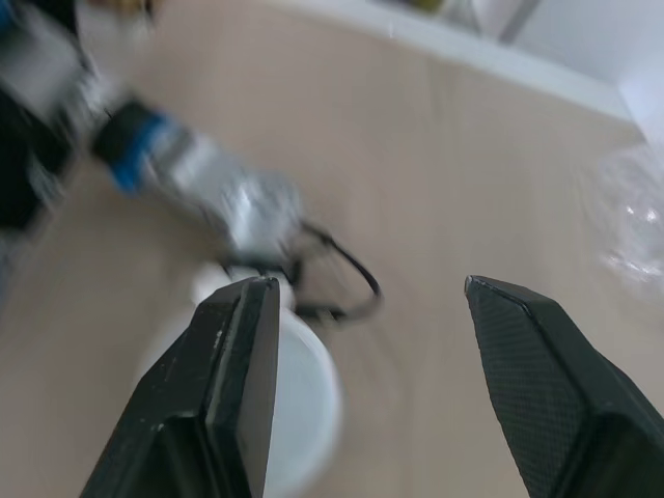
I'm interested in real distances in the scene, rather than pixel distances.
Query: how far is it the spot at [135, 137] to the spot at [194, 219]
Reply in plain English.
Result: The distance is about 8.4 cm.
Query: Relative to the camera, is the spot at [614, 384] nearer than the spot at [579, 208]?
Result: Yes.
Query: I want to know how far the spot at [431, 143] is from the camera. Reply in plain English.
Result: I'd say 48.1 cm.
